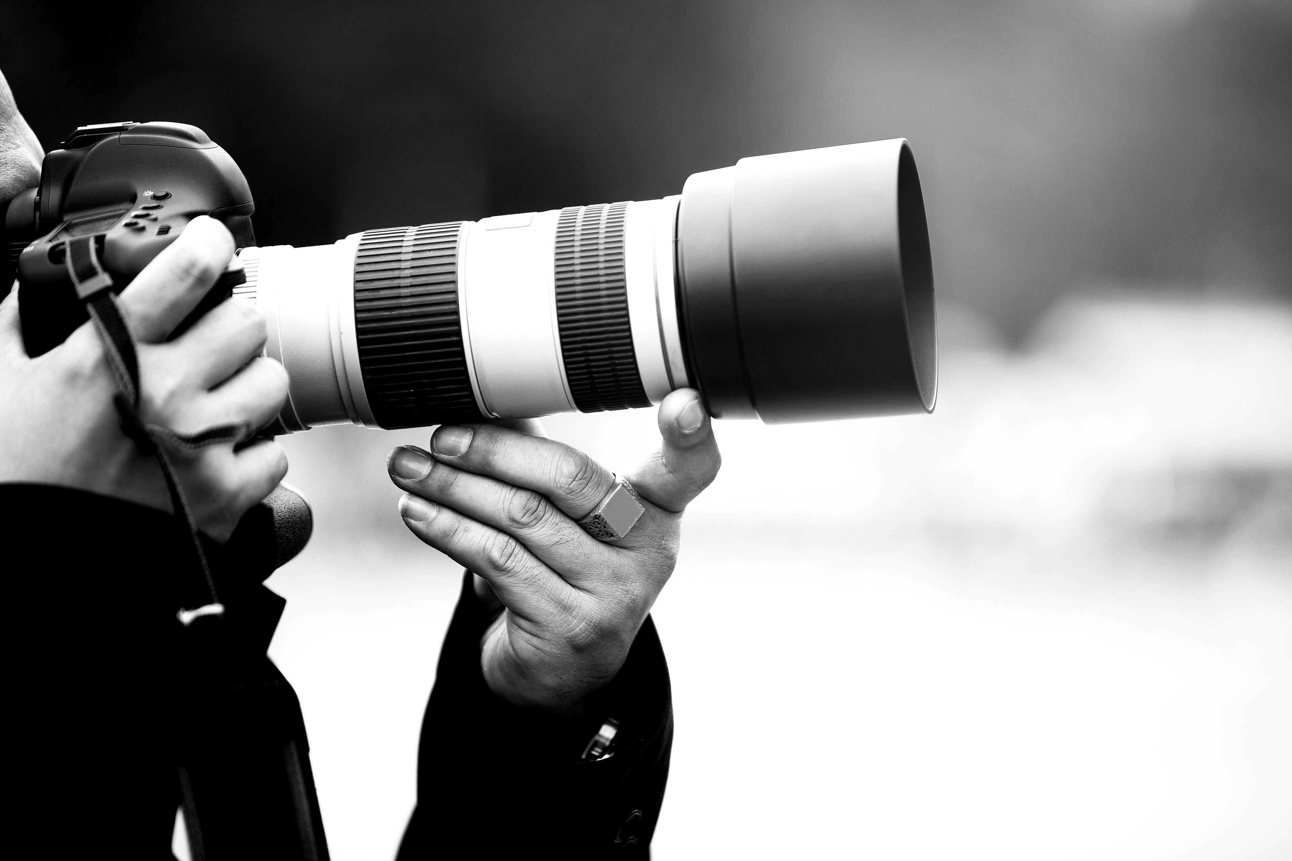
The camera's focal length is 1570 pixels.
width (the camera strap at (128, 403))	4 cm
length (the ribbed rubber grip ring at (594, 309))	8 cm
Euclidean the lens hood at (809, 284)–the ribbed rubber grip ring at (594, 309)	9 cm
